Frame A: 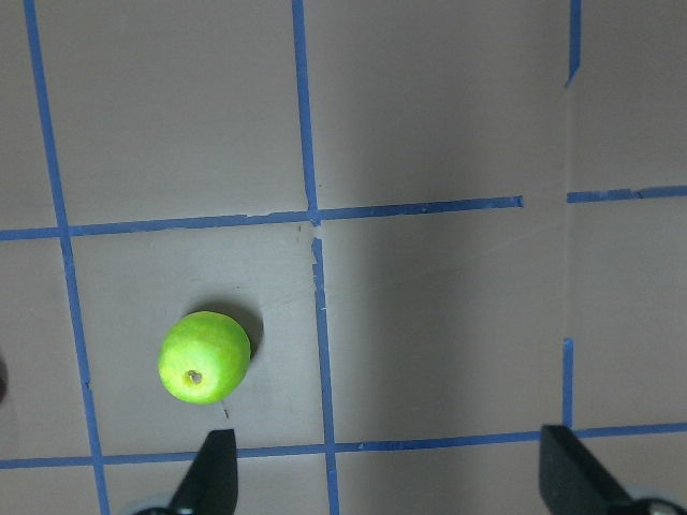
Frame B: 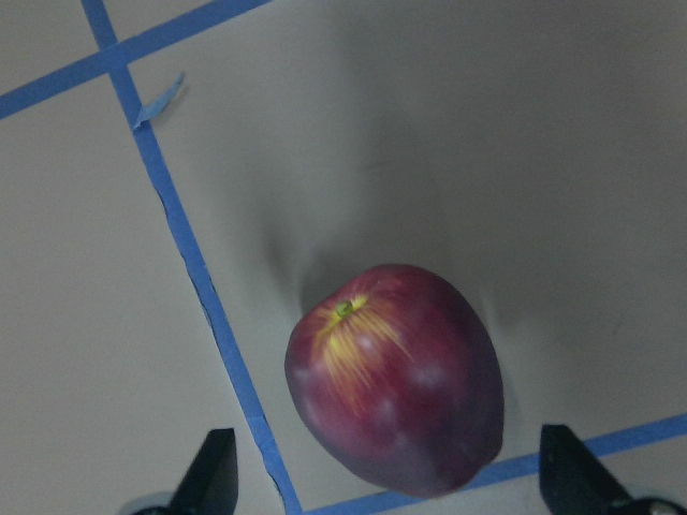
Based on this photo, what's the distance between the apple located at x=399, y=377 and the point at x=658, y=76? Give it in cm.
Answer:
16
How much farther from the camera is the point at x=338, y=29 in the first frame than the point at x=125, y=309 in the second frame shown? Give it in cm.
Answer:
21
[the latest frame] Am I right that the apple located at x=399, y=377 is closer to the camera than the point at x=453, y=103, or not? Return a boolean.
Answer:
True
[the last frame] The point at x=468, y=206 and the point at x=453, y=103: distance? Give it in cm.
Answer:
4
